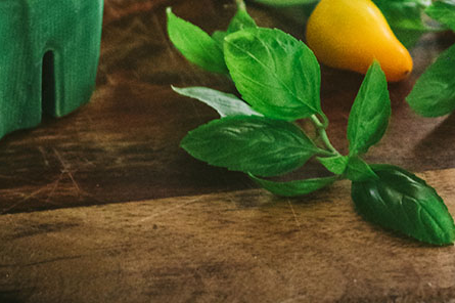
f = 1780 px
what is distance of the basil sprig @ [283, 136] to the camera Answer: It's about 54.6cm away.
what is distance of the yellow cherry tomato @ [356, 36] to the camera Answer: It's about 58.8cm away.
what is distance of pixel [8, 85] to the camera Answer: It's about 56.8cm away.
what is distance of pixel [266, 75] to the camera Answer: It's about 54.9cm away.
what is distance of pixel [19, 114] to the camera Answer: It's about 57.7cm away.
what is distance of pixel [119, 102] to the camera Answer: It's about 59.3cm away.
